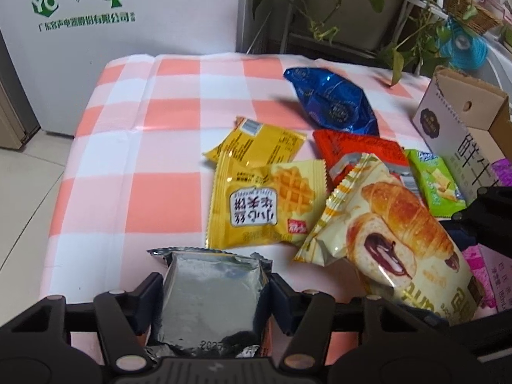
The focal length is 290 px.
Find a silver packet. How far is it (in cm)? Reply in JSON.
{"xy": [215, 312], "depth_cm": 12.1}
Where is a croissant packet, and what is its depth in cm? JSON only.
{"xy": [373, 224], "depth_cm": 12.5}
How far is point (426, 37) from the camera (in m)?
0.28
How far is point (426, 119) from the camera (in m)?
0.26
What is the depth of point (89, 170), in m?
0.23
